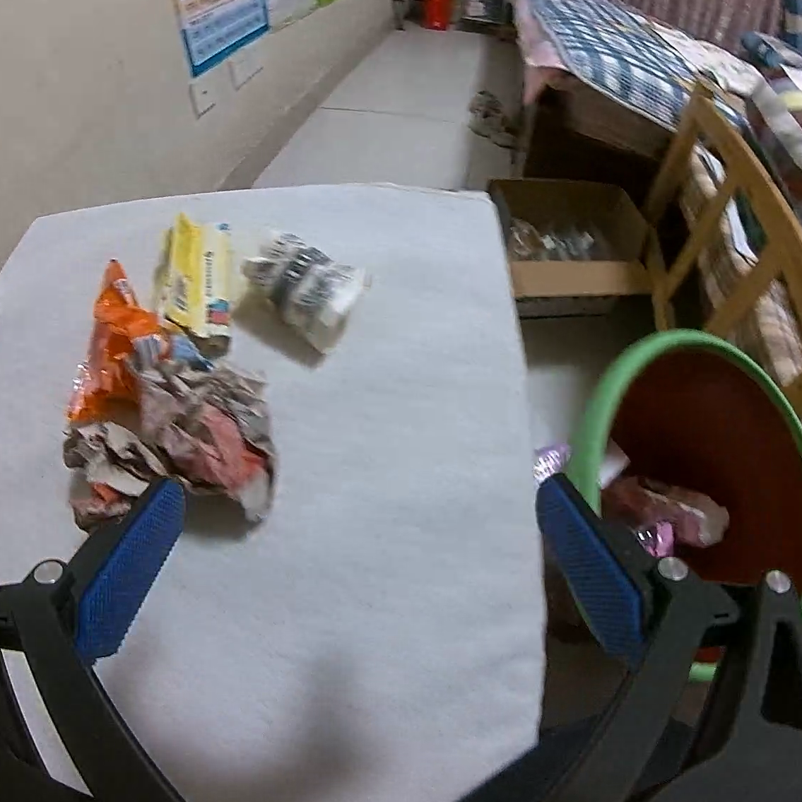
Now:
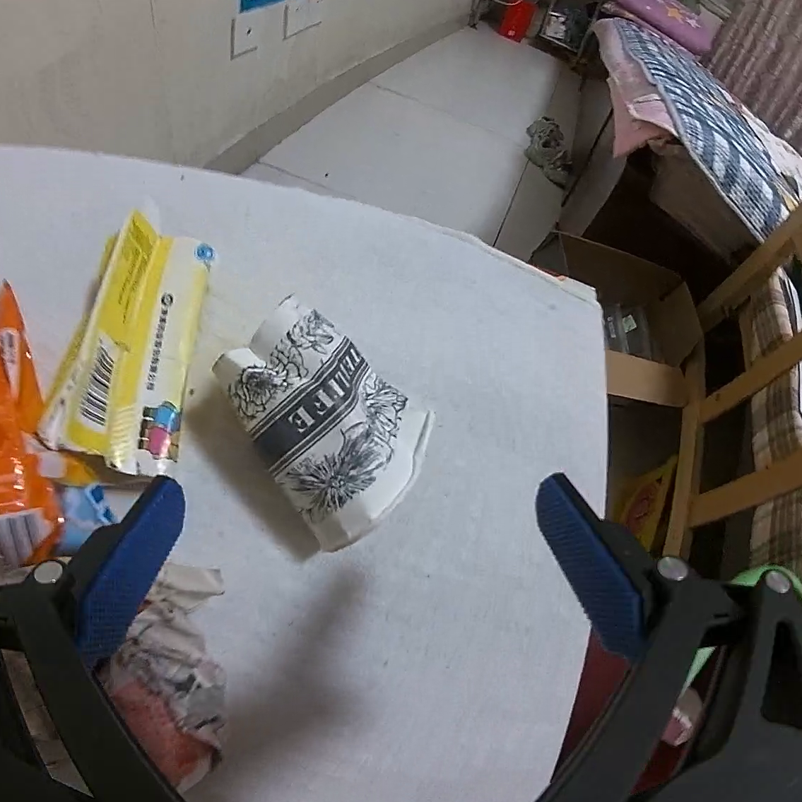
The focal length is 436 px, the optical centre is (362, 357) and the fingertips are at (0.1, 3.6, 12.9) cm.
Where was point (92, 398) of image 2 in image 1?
[179, 299]
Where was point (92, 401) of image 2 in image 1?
[179, 300]
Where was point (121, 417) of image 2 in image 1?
[194, 310]
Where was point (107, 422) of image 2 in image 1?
[188, 311]
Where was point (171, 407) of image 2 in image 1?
[223, 301]
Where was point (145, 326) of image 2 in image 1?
[198, 268]
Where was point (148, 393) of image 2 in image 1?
[208, 298]
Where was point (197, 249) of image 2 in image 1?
[219, 226]
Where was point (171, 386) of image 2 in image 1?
[220, 293]
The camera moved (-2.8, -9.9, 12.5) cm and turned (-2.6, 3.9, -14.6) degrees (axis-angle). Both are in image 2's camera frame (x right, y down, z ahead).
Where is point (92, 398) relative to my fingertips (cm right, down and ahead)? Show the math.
Match in image 1: (179, 299)
Lens distortion: too large to triangulate
Depth by eye ≈ 13.6 cm
Right of the camera ≈ -9.8 cm
Down from the camera ≈ 1.5 cm
From the fingertips = (right, down, depth) - fingertips = (-9.8, 1.5, 13.6) - (0.1, 3.6, 12.9) = (-9.9, -2.1, 0.7) cm
Between the fingers? no
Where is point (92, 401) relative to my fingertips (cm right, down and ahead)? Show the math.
Match in image 1: (179, 300)
Lens distortion: too large to triangulate
Depth by eye ≈ 13.6 cm
Right of the camera ≈ -9.8 cm
Down from the camera ≈ 1.6 cm
From the fingertips = (right, down, depth) - fingertips = (-9.8, 1.6, 13.6) - (0.1, 3.6, 12.9) = (-9.9, -2.0, 0.7) cm
Between the fingers? no
